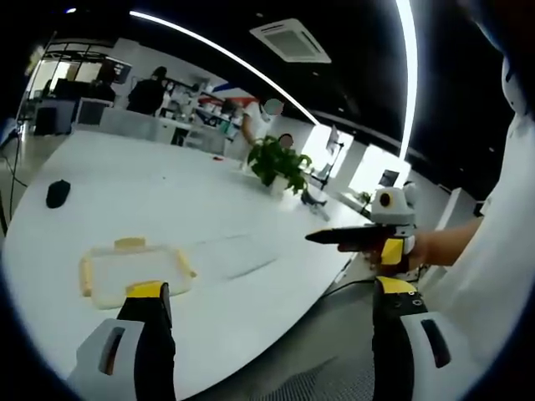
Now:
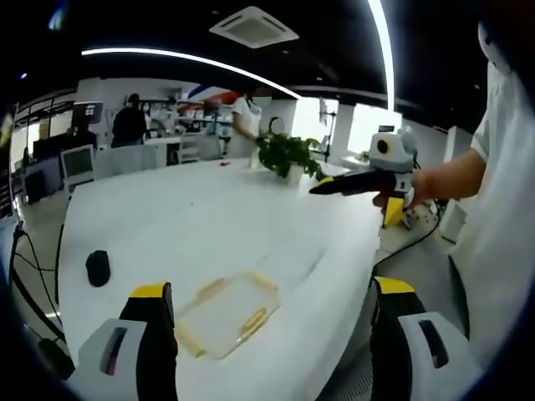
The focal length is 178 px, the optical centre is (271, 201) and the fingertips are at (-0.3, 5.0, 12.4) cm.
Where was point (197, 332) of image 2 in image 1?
[96, 275]
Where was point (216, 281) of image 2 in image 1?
[138, 240]
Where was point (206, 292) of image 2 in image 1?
[124, 247]
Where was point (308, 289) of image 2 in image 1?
[232, 289]
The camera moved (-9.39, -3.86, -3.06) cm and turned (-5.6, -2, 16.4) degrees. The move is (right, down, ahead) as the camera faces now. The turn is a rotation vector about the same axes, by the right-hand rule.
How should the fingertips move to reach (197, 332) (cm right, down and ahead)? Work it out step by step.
Same point in image 1: (96, 275)
Lens distortion: too large to triangulate
Depth by eye ~ 19.8 cm
Right of the camera ~ -11.4 cm
Down from the camera ~ 20.1 cm
Offset = (right, down, depth) - fingertips = (-11.4, 20.1, 19.8) - (-0.3, 5.0, 12.4) = (-11.1, 15.1, 7.4) cm
Between the fingers? no
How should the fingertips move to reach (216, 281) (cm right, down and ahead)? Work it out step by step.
Same point in image 1: (138, 240)
Lens distortion: too large to triangulate
Depth by eye ~ 27.3 cm
Right of the camera ~ -9.4 cm
Down from the camera ~ 13.9 cm
Offset = (right, down, depth) - fingertips = (-9.4, 13.9, 27.3) - (-0.3, 5.0, 12.4) = (-9.1, 8.9, 14.9) cm
Between the fingers? no
